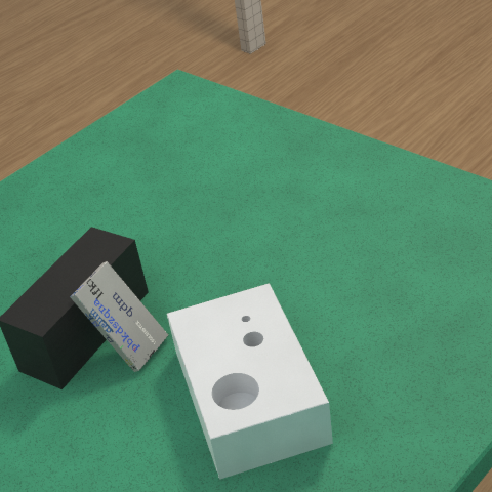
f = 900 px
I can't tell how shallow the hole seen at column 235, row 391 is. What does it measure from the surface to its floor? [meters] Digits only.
0.021
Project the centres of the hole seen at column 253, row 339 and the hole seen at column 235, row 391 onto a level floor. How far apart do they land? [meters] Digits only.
0.049
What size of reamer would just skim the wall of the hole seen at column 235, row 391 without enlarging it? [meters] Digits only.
0.033
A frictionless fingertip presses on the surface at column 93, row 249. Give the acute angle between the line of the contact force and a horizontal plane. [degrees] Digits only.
90
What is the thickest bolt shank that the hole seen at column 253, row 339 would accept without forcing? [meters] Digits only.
0.015
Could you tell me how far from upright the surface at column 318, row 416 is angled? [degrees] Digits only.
0
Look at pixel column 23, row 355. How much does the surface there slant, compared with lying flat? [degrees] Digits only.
90
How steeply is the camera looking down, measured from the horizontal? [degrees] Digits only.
40
